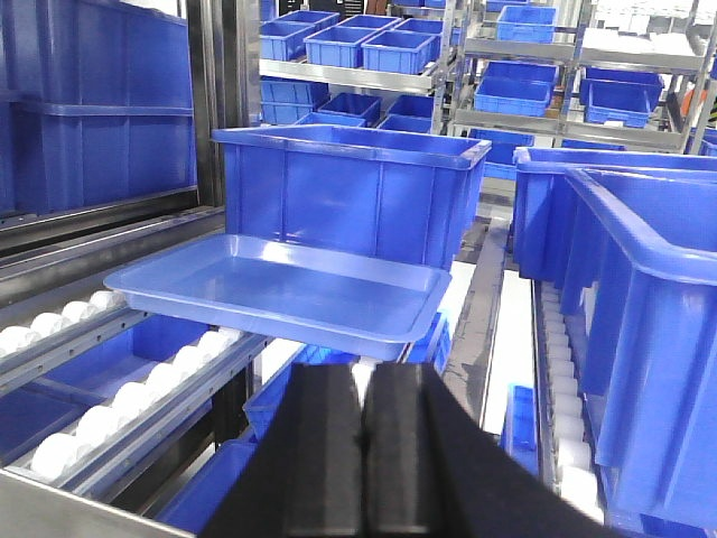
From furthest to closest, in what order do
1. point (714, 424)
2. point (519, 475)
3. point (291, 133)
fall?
point (291, 133) > point (714, 424) > point (519, 475)

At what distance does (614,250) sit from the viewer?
0.404 metres

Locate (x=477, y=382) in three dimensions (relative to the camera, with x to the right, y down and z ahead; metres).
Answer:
(0.110, 0.121, 0.509)

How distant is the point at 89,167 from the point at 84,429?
61.3 centimetres

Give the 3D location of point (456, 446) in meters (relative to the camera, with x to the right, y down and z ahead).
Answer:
(0.015, 0.029, 0.083)

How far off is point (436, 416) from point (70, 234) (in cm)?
77.0

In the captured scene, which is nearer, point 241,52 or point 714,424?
point 714,424

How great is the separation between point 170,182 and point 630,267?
86.9cm

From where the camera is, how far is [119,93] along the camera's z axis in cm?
91.9

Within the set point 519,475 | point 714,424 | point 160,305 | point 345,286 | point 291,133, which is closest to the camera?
point 519,475

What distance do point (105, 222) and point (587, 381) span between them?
65.7 cm

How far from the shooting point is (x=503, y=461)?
7.9cm

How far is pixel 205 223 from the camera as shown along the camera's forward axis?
86.2cm

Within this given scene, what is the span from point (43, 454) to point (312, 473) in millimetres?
337

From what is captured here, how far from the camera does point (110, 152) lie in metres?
0.903

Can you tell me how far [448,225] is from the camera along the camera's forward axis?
2.265 feet

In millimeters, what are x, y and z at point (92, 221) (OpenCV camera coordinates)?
(-364, -40, 767)

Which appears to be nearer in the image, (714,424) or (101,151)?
(714,424)

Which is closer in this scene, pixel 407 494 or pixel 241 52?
pixel 407 494

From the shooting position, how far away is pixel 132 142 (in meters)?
0.938

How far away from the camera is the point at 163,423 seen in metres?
0.426

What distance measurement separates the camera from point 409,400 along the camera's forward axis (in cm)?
9.8

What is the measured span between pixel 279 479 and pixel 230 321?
1.511ft
